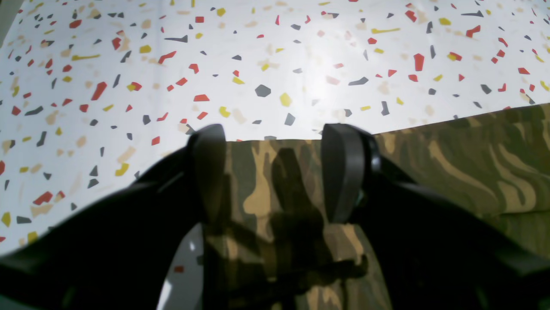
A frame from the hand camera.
Pixel column 389, row 181 closer than the spot at column 472, row 168?
Yes
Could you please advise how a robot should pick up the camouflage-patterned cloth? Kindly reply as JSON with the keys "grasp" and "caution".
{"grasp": "Pinch a raised fold or an edge of the cloth between the fingers, then lift slowly.", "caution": "Avoid pressing hard into the surface underneath, and watch for the cloth slipping or snagging."}
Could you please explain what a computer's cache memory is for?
Cache memory keeps frequently used data close to the processor so that it can be accessed more quickly.
Say the depth of pixel column 241, row 216. Report lengths in cm. Number only.
16.0
distance from camera to pixel column 432, row 21 (cm)? Number only.
23.1
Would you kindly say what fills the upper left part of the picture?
It is a white surface scattered with multicoloured chips, in a terrazzo-like pattern.
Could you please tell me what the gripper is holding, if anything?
The gripper's fingers are open and do not appear to be holding anything.
